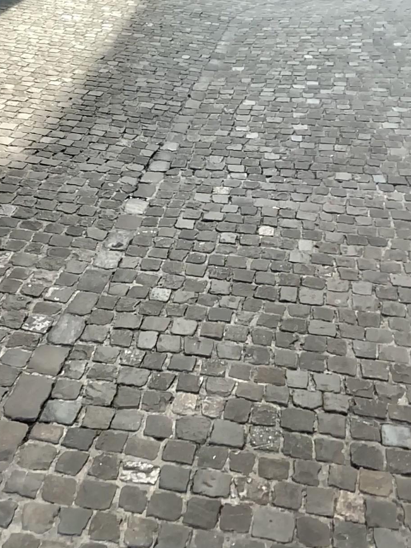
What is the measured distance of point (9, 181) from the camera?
3.63 metres

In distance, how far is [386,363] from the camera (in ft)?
8.30

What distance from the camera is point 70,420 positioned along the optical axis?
2.24 meters

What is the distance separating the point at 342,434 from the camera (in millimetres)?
2234

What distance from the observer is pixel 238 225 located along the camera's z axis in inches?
133

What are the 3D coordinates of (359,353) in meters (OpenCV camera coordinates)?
(0.54, 0.28, 2.58)

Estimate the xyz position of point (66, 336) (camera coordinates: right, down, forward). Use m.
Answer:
(-0.50, 0.23, 2.60)

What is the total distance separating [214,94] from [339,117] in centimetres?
89

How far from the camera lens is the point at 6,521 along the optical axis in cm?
189

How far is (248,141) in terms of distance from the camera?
4249mm

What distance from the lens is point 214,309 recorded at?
279 centimetres

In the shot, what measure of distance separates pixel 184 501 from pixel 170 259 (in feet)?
4.27

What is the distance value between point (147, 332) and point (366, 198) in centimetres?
155

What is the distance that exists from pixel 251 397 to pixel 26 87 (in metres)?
3.29

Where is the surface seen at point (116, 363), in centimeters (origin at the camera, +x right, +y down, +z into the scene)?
(-31, 31, 249)

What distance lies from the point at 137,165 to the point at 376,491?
7.78ft

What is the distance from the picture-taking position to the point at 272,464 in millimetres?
2118
